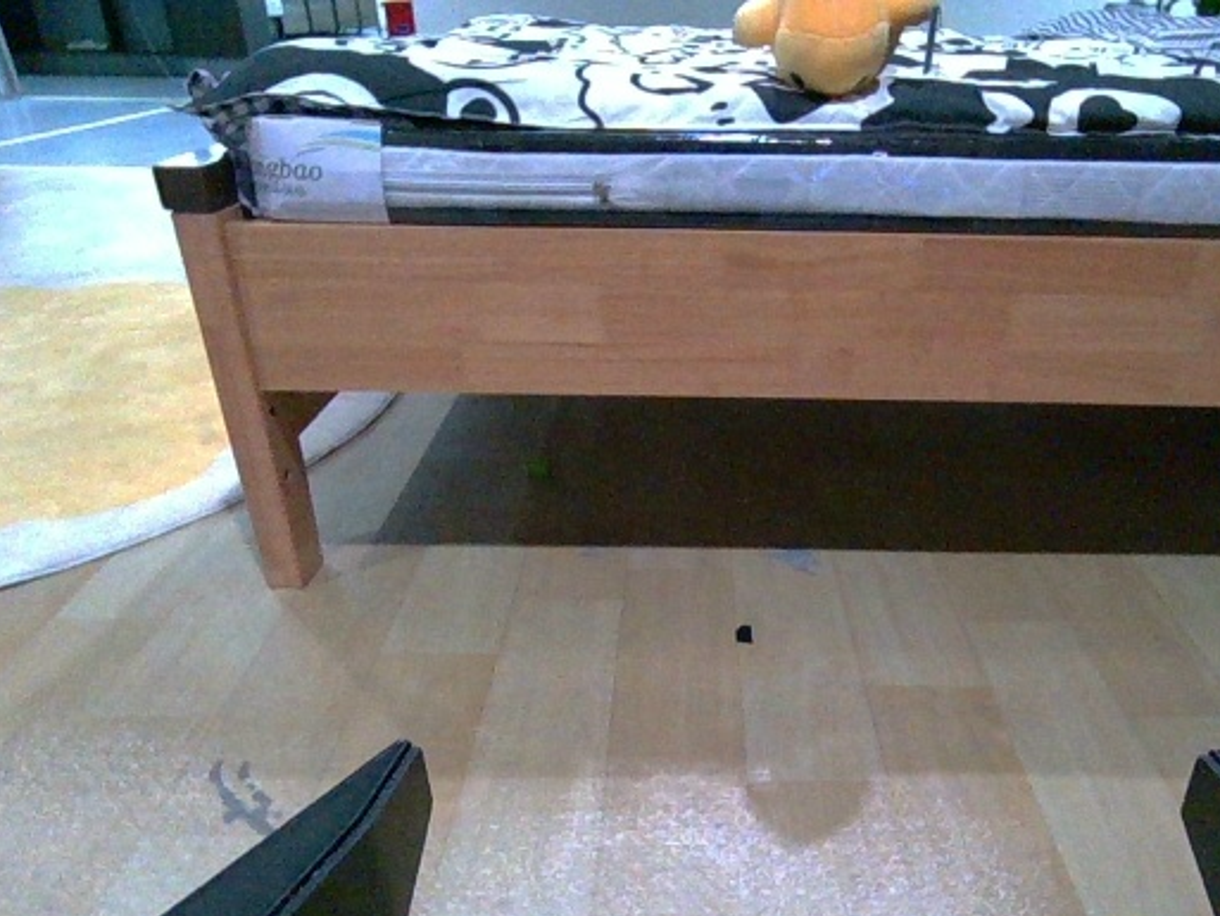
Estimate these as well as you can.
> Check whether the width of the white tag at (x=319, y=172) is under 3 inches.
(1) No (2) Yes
(1)
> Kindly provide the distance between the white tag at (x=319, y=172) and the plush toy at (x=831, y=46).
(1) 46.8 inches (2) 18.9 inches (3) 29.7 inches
(2)
